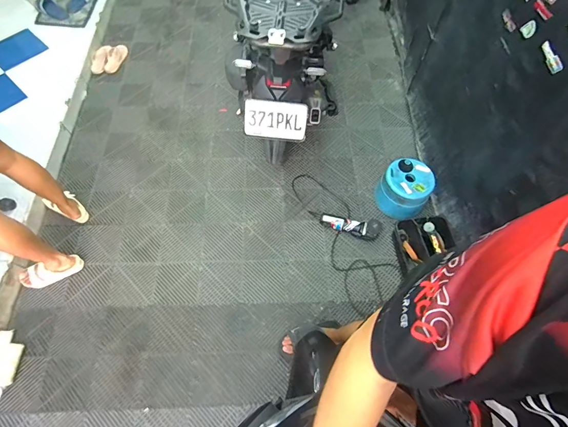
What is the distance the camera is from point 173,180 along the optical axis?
174.1 centimetres

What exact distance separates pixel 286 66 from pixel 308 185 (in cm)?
69.6

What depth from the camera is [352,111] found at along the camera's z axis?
6.611 feet

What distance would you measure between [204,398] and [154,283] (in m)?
0.53

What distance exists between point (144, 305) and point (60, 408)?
46.2 cm

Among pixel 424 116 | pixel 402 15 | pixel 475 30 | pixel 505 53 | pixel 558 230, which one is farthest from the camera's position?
pixel 402 15

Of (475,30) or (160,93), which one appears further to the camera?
(160,93)

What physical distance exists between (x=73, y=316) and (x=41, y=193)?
0.54m

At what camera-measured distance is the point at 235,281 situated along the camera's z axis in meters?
1.52

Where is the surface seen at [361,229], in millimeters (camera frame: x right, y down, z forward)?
(366, 77, 1579)

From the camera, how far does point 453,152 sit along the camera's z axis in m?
1.54

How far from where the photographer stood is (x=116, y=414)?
4.222 feet

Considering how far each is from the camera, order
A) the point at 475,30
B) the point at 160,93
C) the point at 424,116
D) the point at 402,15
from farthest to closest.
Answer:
the point at 402,15, the point at 160,93, the point at 424,116, the point at 475,30

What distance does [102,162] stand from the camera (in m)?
1.77

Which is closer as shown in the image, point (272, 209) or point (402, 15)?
point (272, 209)

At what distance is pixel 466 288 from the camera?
0.24 metres

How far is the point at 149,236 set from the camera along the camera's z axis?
5.265 ft

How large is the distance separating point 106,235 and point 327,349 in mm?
1181

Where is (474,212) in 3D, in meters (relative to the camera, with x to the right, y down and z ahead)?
(0.826, -0.003, 1.439)

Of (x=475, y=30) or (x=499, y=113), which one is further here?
(x=475, y=30)

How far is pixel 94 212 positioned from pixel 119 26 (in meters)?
1.42

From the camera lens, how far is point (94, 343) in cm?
138.6

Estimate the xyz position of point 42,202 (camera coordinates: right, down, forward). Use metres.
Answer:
(-1.162, -0.051, 1.600)
